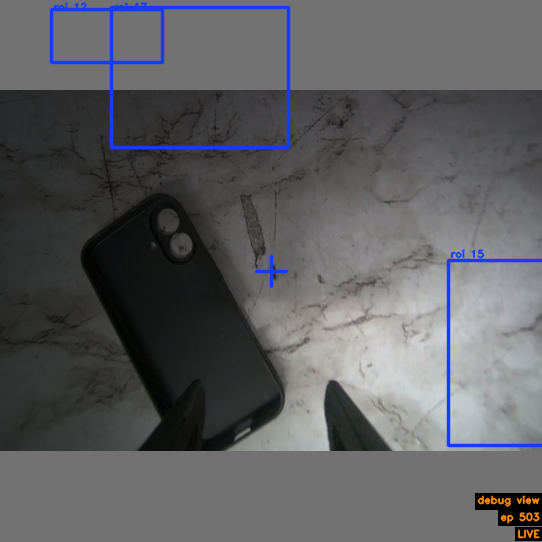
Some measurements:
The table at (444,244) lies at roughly 6 inches from the camera.
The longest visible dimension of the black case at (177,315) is 6 inches.
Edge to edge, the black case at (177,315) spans 3 inches.
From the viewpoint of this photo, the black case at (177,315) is 6 inches away.
